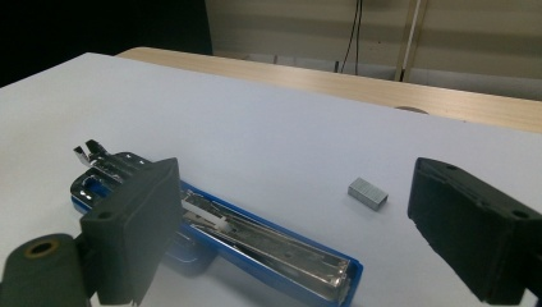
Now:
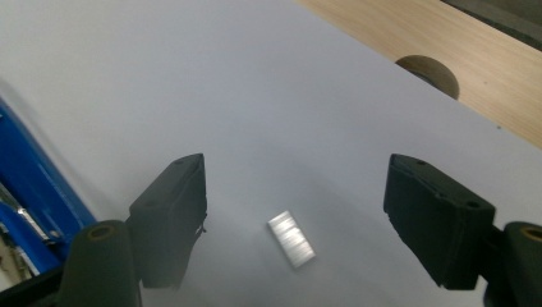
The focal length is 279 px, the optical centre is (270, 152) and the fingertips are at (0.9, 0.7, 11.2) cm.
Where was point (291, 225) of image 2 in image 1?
[365, 181]
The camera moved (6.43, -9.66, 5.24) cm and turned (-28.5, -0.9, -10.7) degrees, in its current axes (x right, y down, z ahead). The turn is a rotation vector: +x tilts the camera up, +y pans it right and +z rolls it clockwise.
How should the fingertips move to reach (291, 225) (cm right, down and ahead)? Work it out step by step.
Match in image 1: (365, 181)
Lens distortion: small
Without the rotation = (365, 181) rotated by (28.5, 0.9, 10.7) degrees = (382, 57)
Disparity in y = 57 − 225 = -168 px
Pixels from centre = 57 − 152 = -95 px
Depth = (focal length × move down − pixels from centre × move ahead) / disparity = (279 × (-9.66) − (-95) × 5.24) / (-168) = (-2695.14 − (-497.8)) / (-168) = -2197.34 / (-168) = 13.1 cm
Right of the camera = (x − centre x) × depth / focal length = (291 − 270) × 13.1 / 279 = 1.0 cm
Down from the camera = (y − centre y) × depth / focal length = (225 − 152) × 13.1 / 279 = 3.4 cm
Offset = (right, down, depth) − fingertips = (1.0, 3.4, 13.1) − (0.9, 0.7, 11.2) = (0.1, 2.7, 1.9) cm
Would the fingertips close on that exact spot? no
